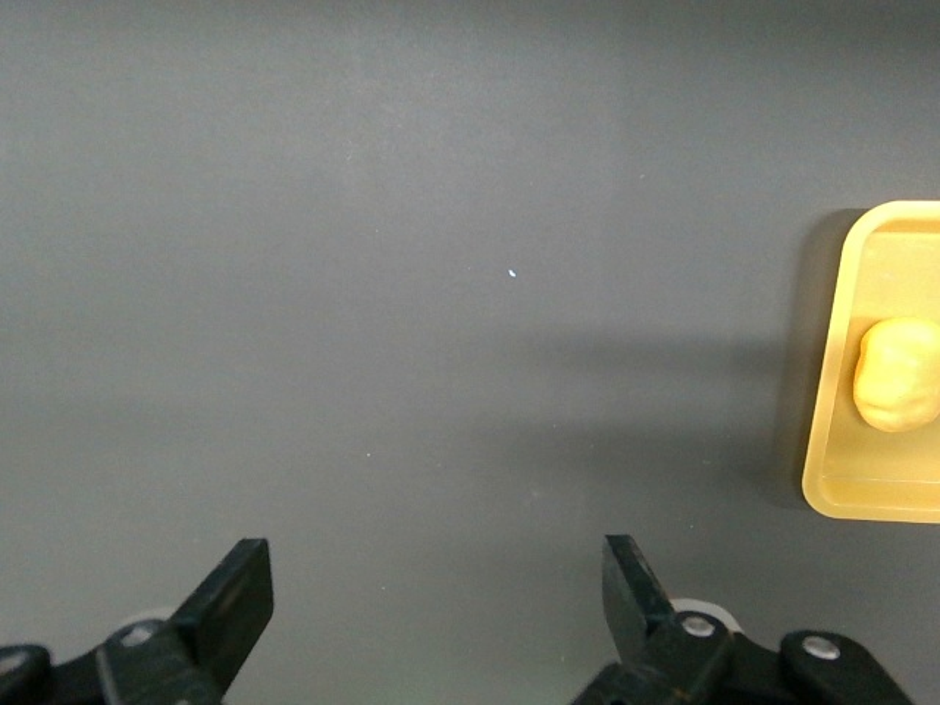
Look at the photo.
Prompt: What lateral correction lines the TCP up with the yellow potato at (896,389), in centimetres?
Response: right by 33.3

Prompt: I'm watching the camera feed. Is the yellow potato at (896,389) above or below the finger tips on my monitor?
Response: above

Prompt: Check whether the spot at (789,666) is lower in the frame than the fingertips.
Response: yes

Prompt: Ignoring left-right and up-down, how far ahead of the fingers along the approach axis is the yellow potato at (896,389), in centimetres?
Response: 27.0

